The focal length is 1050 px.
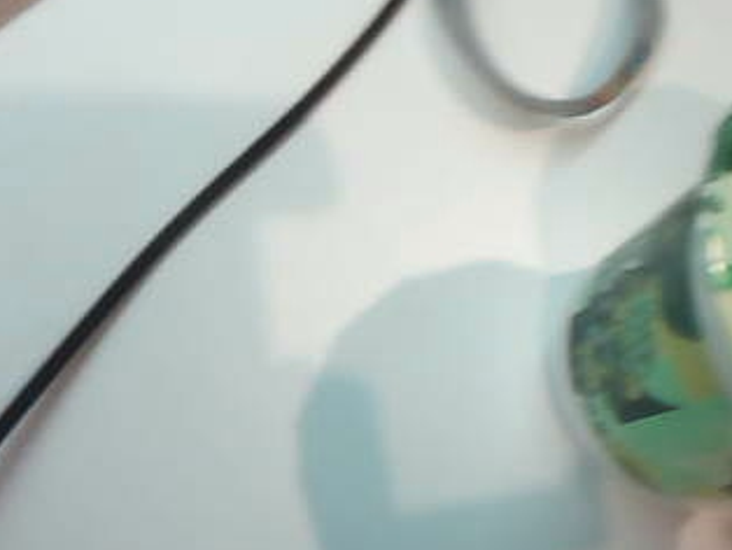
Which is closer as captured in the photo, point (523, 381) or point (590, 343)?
point (590, 343)

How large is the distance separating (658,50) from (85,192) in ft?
0.535

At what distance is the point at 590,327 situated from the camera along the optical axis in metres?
0.225

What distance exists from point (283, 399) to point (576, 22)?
0.135 meters

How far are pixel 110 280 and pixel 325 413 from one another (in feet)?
0.175

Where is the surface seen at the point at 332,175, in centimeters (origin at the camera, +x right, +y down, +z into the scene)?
(-0.8, -2.4, 25.2)

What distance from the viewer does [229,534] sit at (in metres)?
0.224

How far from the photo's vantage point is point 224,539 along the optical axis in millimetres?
223

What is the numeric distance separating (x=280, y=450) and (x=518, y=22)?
0.132 m

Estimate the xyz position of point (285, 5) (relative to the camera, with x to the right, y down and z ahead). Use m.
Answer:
(-0.020, -0.066, 0.261)

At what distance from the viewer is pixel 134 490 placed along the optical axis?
22.1 centimetres

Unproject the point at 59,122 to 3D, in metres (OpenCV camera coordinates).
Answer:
(-0.065, -0.033, 0.236)

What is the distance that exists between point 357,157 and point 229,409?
67mm

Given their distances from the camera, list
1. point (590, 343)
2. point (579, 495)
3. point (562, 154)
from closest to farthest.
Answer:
1. point (590, 343)
2. point (579, 495)
3. point (562, 154)

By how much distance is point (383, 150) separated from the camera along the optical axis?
259 millimetres

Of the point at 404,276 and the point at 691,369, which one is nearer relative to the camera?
the point at 691,369

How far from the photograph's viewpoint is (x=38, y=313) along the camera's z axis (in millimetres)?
224

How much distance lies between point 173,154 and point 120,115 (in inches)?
0.56

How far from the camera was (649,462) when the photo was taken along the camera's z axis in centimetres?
21.7

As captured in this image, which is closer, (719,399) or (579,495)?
(719,399)

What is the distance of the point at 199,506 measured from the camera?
224 mm

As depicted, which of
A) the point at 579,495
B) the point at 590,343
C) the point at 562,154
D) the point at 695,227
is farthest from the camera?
the point at 562,154

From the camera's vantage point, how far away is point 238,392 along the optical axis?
0.232m
